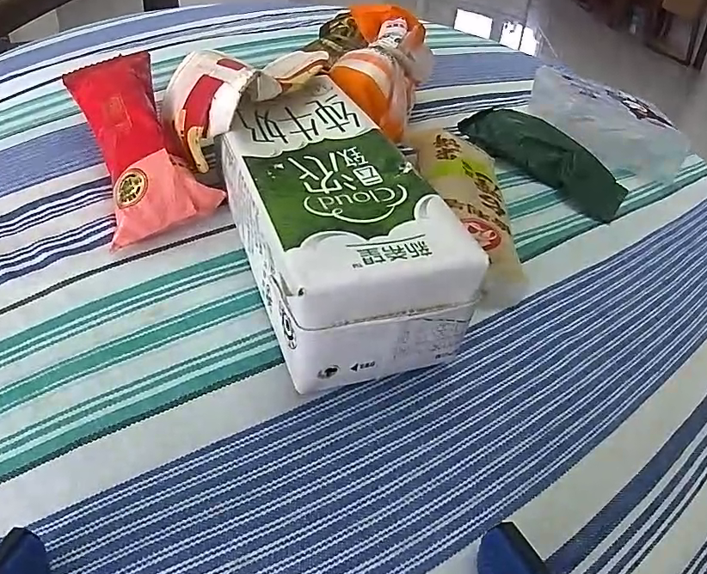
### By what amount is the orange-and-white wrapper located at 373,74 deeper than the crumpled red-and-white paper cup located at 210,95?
Roughly 4cm farther from the camera.

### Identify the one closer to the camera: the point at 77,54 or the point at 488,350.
It's the point at 488,350.

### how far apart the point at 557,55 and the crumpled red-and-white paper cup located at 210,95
Somewhere around 261cm.

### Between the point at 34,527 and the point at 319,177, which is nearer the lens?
The point at 34,527 is closest.

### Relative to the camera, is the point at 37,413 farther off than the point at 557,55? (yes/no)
No.

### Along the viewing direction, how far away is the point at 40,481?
The point at 40,481 sits about 11cm away.

